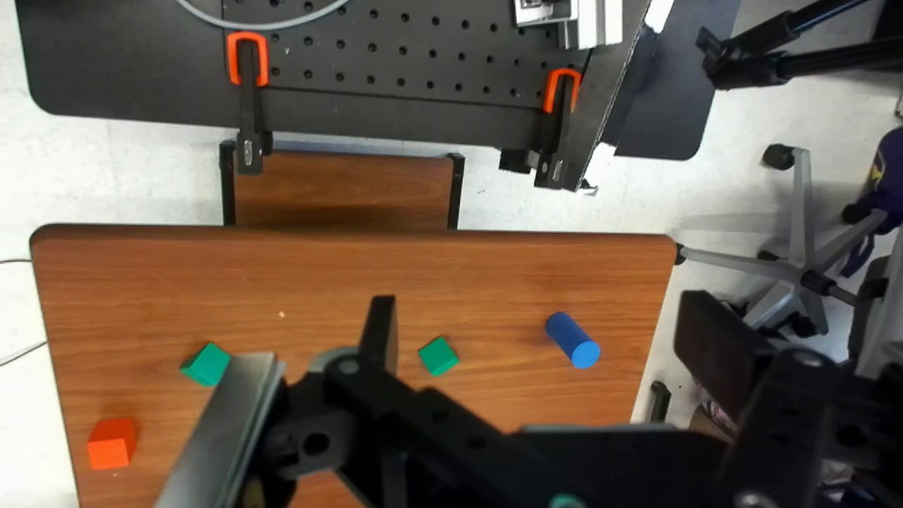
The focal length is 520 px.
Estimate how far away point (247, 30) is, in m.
0.402
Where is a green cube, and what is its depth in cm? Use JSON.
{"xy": [205, 365], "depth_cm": 46.2}
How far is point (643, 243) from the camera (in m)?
0.544
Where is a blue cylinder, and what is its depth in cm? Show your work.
Position in the image: (566, 332)
Edges: (548, 318), (593, 363)
Size in the image = sqrt((593 - 548)^2 + (363 - 318)^2) = 64 px
True size: about 6.7 cm
Depth = focal length * true size / size in the image = 520 * 6.7 / 64 = 54.4 cm
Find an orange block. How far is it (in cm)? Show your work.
Position in the image: (114, 434)
Edges: (110, 419), (114, 467)
Size in the image = sqrt((114 - 110)^2 + (467 - 419)^2) = 48 px
True size: about 4.2 cm
Depth = focal length * true size / size in the image = 520 * 4.2 / 48 = 45.5 cm
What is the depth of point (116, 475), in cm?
50.1
